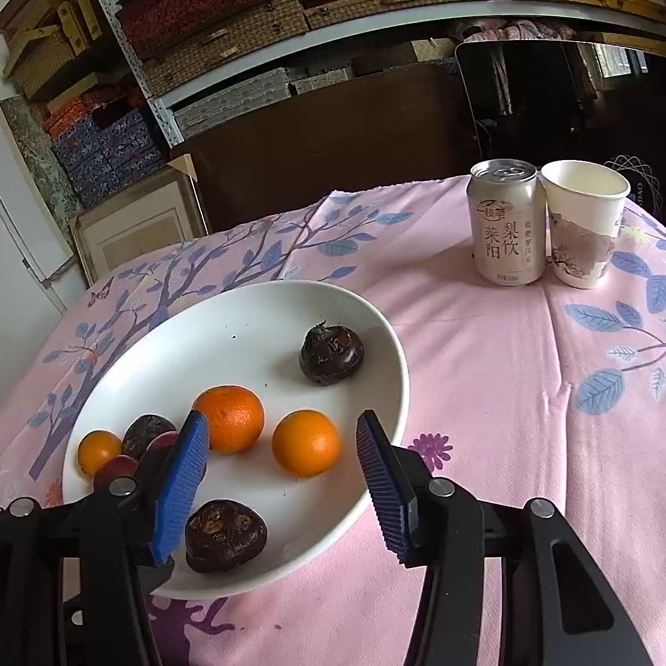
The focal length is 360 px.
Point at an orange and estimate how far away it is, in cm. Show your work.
Location: (305, 439)
Opposite edges: (280, 464), (331, 422)
Apparent size = √((331 - 280)² + (464 - 422)²) = 66 px
True size ≈ 3.5 cm
Depth = focal length · true size / apparent size = 360 · 3.5 / 66 = 19.1 cm
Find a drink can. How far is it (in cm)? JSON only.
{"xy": [505, 193], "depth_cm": 20.1}
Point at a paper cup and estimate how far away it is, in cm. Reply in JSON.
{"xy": [576, 183], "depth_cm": 18.9}
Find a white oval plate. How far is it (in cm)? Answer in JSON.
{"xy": [241, 337], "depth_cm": 31.6}
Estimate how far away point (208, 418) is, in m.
0.200
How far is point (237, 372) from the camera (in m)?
0.284
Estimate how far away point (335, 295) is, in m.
0.266
